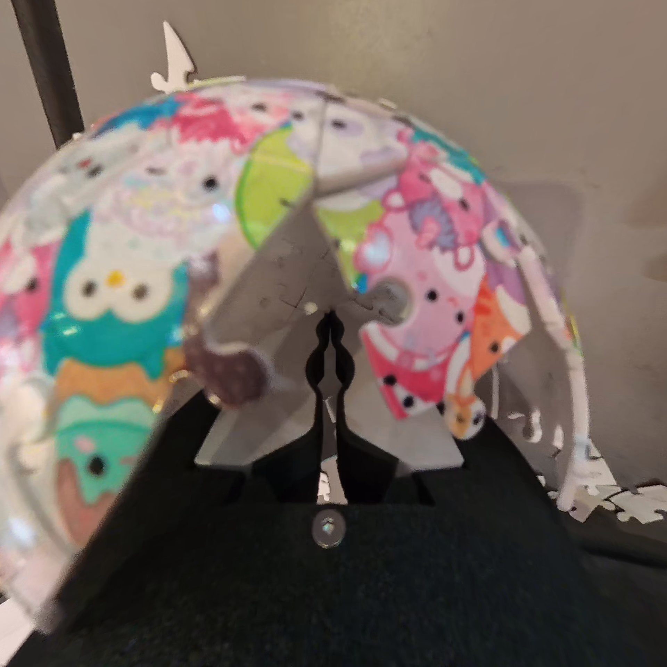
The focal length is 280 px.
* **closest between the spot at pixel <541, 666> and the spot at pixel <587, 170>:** the spot at pixel <541, 666>
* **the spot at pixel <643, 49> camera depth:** 0.080 m
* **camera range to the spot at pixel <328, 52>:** 0.100 m
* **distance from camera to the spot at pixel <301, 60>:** 0.103 m
